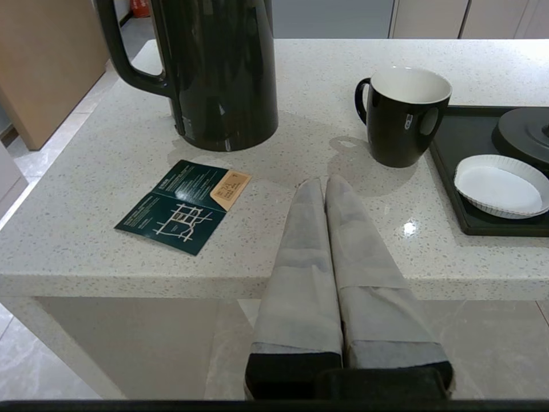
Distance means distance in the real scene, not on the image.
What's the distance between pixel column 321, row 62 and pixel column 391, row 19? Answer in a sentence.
In the real scene, pixel column 321, row 62 and pixel column 391, row 19 are separated by 1347 millimetres, point to point.
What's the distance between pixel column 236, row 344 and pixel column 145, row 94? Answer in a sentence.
In the real scene, pixel column 236, row 344 and pixel column 145, row 94 are separated by 828 millimetres, point to point.
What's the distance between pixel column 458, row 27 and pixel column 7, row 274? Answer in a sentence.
In the real scene, pixel column 458, row 27 and pixel column 7, row 274 are separated by 2109 millimetres, point to point.
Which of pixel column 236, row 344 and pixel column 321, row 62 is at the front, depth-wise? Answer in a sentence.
Between pixel column 236, row 344 and pixel column 321, row 62, the one closer to the camera is pixel column 321, row 62.
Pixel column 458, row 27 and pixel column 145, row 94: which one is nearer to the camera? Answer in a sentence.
Of pixel column 458, row 27 and pixel column 145, row 94, the camera is closer to pixel column 145, row 94.
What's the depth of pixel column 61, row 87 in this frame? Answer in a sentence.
Seen from the camera, pixel column 61, row 87 lies at a depth of 2168 millimetres.
